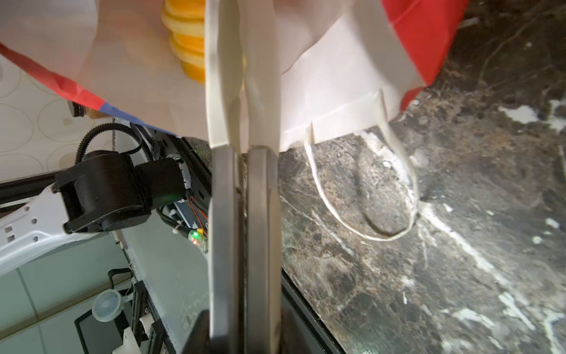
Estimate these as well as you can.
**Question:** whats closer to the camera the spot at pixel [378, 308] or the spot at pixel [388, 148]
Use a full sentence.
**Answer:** Weighing the spot at pixel [378, 308] against the spot at pixel [388, 148] for camera distance, the nearer is the spot at pixel [388, 148].

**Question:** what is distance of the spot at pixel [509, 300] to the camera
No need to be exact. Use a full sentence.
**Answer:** From the viewpoint of this photo, the spot at pixel [509, 300] is 167 millimeters away.

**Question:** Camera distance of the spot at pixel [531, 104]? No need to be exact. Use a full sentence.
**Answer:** The image puts the spot at pixel [531, 104] at a depth of 143 millimeters.

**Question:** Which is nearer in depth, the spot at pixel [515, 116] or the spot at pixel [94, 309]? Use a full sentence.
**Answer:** Between the spot at pixel [515, 116] and the spot at pixel [94, 309], the one that comes first in depth is the spot at pixel [515, 116].

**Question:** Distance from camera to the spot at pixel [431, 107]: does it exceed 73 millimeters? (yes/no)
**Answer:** Yes.

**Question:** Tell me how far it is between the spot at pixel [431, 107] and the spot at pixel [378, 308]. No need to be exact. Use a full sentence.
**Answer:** Measured in 3D, the distance from the spot at pixel [431, 107] to the spot at pixel [378, 308] is 148 millimeters.

